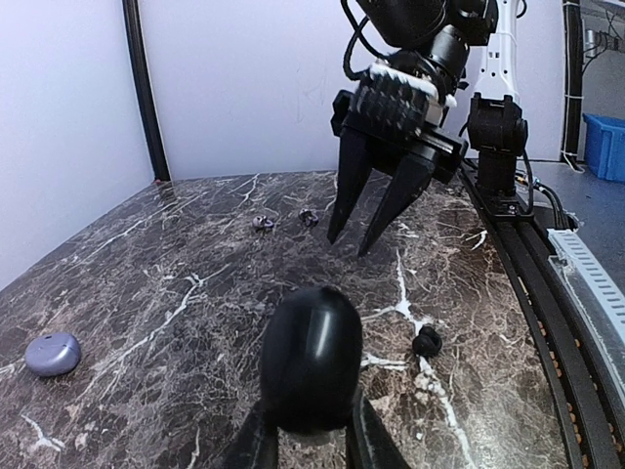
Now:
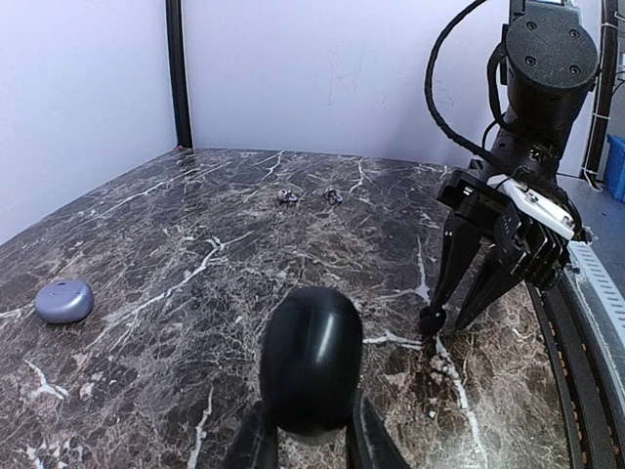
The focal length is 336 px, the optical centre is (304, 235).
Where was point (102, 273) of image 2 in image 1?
[87, 321]
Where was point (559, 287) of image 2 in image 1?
[546, 281]
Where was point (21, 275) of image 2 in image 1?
[11, 329]
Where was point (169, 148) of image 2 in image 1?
[146, 183]
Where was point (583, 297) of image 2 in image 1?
[572, 290]
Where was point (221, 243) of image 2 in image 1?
[199, 279]
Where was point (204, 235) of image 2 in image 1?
[183, 273]
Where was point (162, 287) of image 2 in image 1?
[145, 331]
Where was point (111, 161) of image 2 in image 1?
[90, 204]
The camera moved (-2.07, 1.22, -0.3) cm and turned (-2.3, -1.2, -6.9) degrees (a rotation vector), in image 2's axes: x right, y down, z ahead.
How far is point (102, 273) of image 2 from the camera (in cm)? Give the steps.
Same point in image 1: (87, 321)
Lens distortion: too large to triangulate
Estimated depth ~ 32.2 cm
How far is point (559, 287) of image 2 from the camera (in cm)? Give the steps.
Same point in image 1: (546, 281)
Lens distortion: too large to triangulate
Estimated depth ~ 27.6 cm
